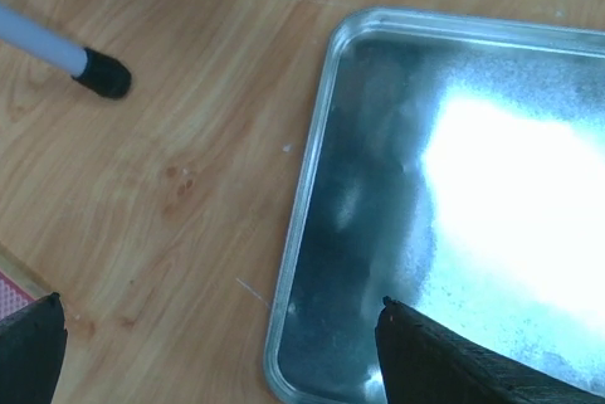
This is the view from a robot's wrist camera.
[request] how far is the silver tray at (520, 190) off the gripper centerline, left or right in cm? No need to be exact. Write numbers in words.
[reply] Right by thirteen centimetres
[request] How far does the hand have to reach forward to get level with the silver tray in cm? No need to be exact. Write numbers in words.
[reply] Nine centimetres
